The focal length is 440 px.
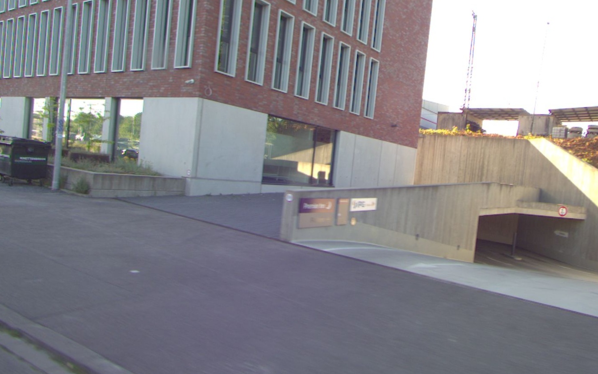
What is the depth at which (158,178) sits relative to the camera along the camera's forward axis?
47.0 ft

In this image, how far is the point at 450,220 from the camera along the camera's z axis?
622 inches

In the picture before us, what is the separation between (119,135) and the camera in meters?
18.7

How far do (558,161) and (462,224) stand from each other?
1445 cm

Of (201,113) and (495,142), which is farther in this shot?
(495,142)

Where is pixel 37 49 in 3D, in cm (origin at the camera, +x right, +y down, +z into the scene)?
(-1248, -635, 2284)

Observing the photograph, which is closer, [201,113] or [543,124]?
[201,113]

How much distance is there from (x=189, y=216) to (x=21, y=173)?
578 centimetres

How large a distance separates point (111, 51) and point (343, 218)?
1301 centimetres

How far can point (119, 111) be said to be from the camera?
18587 millimetres

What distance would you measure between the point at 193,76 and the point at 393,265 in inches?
400

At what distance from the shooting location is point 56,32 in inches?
852

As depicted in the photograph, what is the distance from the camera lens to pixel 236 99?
1603cm

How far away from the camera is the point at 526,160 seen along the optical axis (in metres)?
30.1

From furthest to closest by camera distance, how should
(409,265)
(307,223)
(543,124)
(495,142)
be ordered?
1. (543,124)
2. (495,142)
3. (307,223)
4. (409,265)

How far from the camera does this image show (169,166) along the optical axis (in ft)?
51.5

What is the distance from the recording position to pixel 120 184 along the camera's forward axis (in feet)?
44.2

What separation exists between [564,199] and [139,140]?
78.8ft

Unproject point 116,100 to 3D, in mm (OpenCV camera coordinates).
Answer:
(-7143, -3295, 18443)

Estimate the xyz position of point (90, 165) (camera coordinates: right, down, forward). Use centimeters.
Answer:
(-644, -64, 1461)

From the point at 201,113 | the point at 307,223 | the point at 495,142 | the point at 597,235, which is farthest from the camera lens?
the point at 495,142

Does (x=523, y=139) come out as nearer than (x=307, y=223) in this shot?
No

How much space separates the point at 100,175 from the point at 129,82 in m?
5.77
